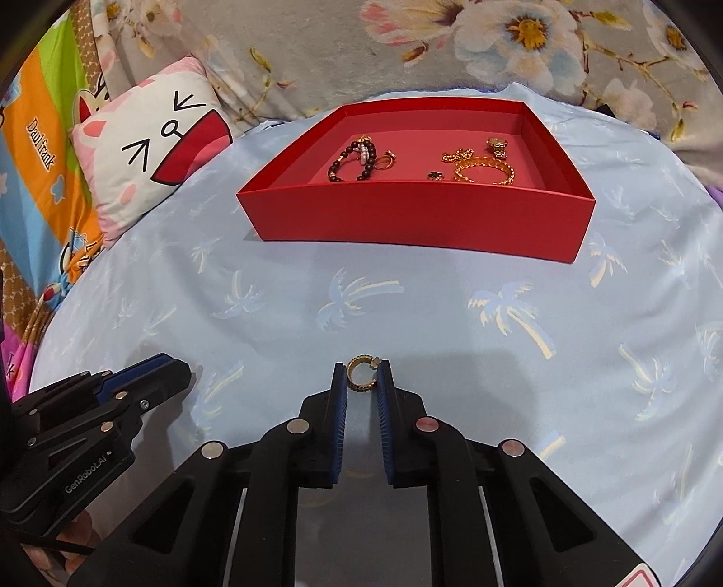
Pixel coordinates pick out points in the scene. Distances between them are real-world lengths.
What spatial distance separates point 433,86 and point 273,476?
0.543 metres

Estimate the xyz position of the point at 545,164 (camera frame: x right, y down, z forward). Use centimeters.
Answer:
(16.3, -12.5, 18.8)

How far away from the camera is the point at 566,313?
0.124m

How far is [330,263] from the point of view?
0.604 feet

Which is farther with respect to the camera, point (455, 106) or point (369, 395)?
point (455, 106)

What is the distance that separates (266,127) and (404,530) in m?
0.666

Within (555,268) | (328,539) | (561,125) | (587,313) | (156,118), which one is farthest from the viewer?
(156,118)

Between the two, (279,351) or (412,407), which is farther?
(279,351)

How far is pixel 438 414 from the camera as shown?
110 mm

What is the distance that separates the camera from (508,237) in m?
0.147

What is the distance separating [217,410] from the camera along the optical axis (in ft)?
0.429

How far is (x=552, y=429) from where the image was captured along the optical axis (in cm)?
9.2

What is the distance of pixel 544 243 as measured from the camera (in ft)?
0.459

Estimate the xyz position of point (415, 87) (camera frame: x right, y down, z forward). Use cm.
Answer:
(9.1, -38.2, 38.0)

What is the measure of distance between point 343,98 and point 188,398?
0.542 m

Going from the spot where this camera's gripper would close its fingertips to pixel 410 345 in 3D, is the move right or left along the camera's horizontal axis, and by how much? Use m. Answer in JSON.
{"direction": "right", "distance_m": 0.022}

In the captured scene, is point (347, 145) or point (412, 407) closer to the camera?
point (412, 407)

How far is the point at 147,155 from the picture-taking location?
1.136ft

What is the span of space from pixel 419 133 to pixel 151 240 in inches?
15.41

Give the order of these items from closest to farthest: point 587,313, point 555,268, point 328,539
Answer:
1. point 328,539
2. point 587,313
3. point 555,268

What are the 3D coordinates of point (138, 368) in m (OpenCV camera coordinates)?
(-0.130, 0.038, 0.119)

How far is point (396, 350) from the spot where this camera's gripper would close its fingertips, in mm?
21

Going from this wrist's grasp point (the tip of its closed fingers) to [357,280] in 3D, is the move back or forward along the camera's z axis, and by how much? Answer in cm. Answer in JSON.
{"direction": "forward", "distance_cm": 4.0}

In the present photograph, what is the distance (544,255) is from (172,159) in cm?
57.7

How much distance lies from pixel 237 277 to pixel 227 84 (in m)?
0.556

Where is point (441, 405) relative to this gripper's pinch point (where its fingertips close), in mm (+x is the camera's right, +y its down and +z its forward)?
(33, 8, -17)

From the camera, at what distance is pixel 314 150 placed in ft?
0.886
